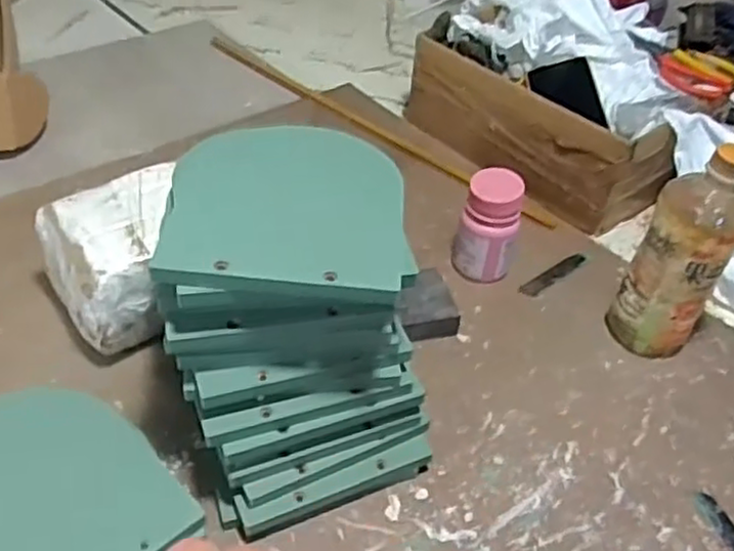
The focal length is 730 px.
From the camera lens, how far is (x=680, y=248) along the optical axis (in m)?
0.597

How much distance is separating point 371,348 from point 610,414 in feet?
0.823

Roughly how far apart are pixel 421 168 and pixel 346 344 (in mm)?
458

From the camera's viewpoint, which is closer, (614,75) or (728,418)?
(728,418)

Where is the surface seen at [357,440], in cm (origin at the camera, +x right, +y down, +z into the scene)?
(-0.7, 12.2, 53.8)

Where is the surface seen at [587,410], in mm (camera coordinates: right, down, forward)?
(190, 116, 628)

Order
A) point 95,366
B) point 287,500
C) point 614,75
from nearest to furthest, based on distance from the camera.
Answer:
point 287,500 → point 95,366 → point 614,75

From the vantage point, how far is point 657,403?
64.2cm

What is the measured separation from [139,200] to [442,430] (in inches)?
12.62

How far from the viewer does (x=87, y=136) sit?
0.902 meters

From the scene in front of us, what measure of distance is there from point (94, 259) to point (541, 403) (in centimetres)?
39.0

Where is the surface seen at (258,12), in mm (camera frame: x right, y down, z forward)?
(-183, -442, 1227)

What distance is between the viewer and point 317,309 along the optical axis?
48.1 cm

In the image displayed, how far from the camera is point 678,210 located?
60.0 centimetres

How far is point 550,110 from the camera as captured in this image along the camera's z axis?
2.682 ft

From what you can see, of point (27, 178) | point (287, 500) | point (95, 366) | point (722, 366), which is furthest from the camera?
point (27, 178)

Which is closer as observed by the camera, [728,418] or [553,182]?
[728,418]

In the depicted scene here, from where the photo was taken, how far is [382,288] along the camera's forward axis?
1.419ft

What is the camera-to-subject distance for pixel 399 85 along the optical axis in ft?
3.587

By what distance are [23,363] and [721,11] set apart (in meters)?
1.314

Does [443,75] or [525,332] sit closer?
[525,332]

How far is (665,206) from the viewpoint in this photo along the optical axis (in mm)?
611

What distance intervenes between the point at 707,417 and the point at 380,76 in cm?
69.3
